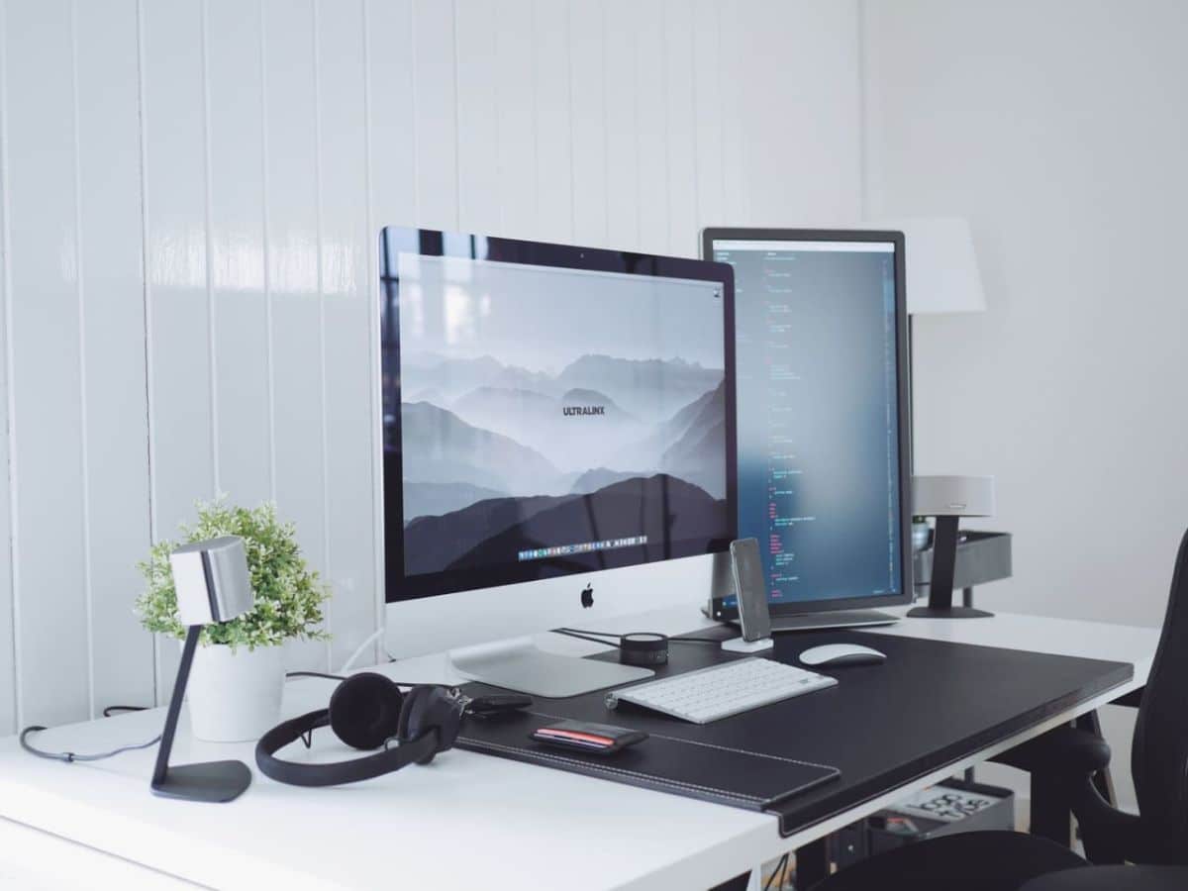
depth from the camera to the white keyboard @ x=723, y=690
approximately 2.05 m
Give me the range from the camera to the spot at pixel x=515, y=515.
approximately 2.13 m
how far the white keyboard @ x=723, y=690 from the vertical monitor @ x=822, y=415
approximately 0.66 m
